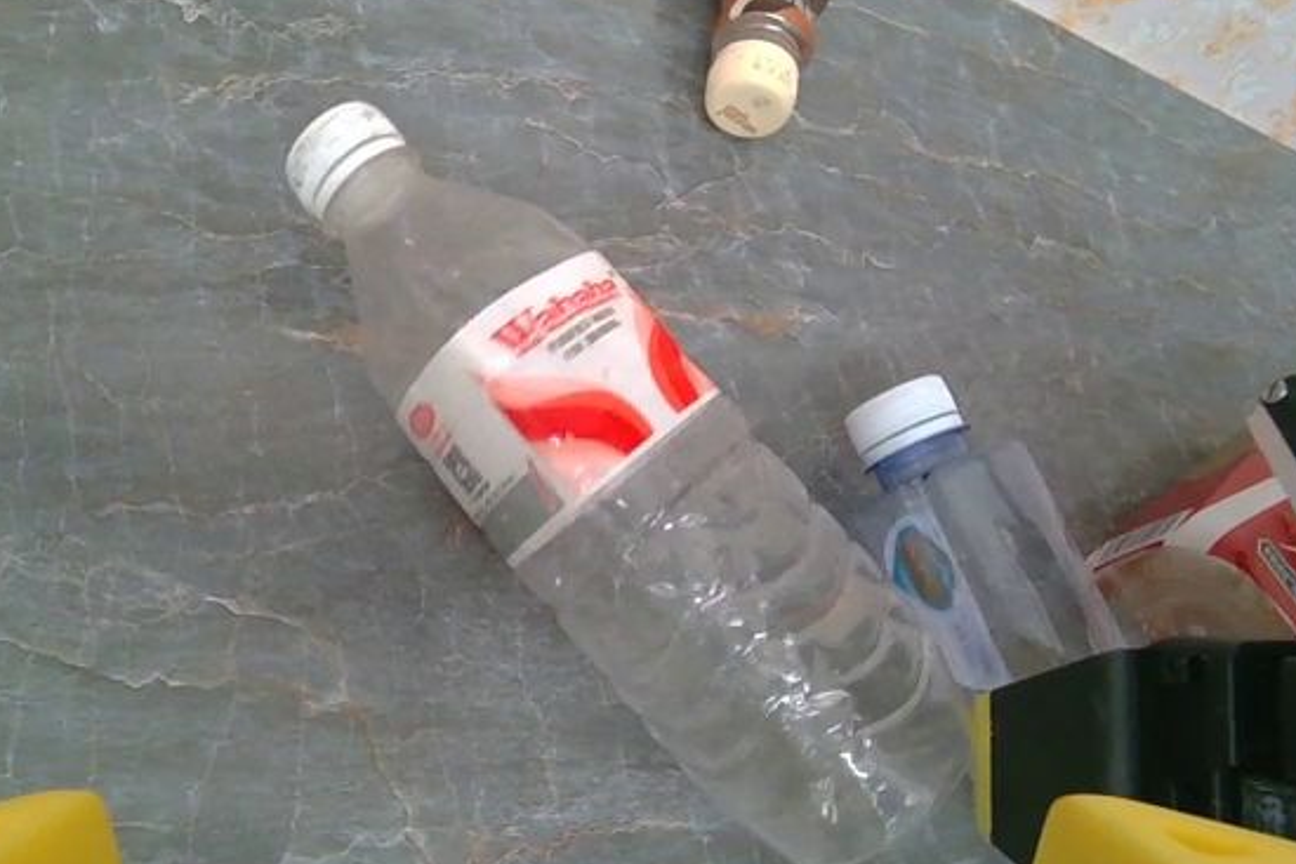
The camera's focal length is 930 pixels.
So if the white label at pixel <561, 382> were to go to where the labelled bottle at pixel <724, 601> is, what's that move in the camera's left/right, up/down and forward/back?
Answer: Right 3.7 centimeters, down 5.0 centimeters, forward 0.2 centimeters
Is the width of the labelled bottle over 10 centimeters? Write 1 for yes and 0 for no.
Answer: 0
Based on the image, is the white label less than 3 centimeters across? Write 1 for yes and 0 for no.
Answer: 0
